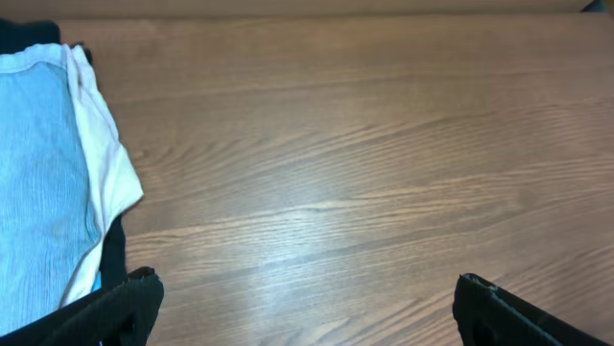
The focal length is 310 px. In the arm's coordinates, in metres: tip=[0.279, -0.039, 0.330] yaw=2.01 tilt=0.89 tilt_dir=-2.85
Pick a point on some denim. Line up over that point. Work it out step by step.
Denim: at (50, 234)
Going straight down, the gripper lands at: (256, 305)
Gap right in the picture ≈ -0.227 m
Gap up in the picture ≈ 0.065 m
Picture right, in the arm's axes = (cos(yaw), sin(yaw)) = (cos(2.01), sin(2.01)) = (-0.425, 0.905)
Picture up, in the arm's axes = (-sin(yaw), cos(yaw)) = (-0.905, -0.425)
Move = gap right * picture right + gap up * picture up = -0.227 * (-0.425, 0.905) + 0.065 * (-0.905, -0.425) = (0.038, -0.233) m
Target = tip + move = (0.279, -0.039) + (0.038, -0.233) = (0.317, -0.272) m
Distance to move = sqrt(0.038^2 + (-0.233)^2) = 0.236 m
Already lined up (within 0.02 m)? 0.236 >= 0.02, so no
